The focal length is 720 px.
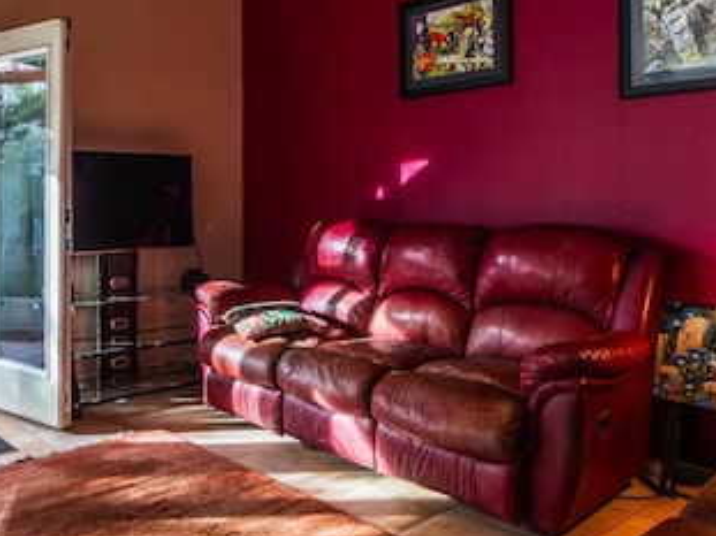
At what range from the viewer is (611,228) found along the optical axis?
132 inches

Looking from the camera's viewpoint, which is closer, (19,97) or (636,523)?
(636,523)

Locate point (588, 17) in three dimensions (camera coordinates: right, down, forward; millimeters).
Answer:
(1030, -1140, 3299)

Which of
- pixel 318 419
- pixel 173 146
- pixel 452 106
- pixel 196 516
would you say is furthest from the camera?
pixel 173 146

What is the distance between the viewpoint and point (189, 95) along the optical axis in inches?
189

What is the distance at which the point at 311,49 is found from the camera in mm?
4564

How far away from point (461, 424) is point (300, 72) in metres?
2.80

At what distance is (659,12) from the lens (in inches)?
121

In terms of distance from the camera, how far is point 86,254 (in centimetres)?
411

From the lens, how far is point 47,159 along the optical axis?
3.68 metres

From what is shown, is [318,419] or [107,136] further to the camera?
[107,136]

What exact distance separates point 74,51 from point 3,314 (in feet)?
5.43

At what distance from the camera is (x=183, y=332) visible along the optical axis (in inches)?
194

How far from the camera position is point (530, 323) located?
3.23m

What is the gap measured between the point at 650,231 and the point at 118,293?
294cm

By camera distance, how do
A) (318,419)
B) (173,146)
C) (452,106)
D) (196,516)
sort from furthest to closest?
(173,146), (452,106), (318,419), (196,516)

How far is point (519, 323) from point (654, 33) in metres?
1.35

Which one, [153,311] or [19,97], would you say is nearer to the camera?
[19,97]

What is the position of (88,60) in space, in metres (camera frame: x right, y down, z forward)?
(-1.71, -1.31, 4.33)

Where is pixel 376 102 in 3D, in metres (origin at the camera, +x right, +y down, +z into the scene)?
(0.10, -0.98, 4.22)

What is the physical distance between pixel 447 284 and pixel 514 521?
1.21m

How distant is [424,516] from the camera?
2820 millimetres

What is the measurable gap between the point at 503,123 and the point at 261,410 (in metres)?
1.85
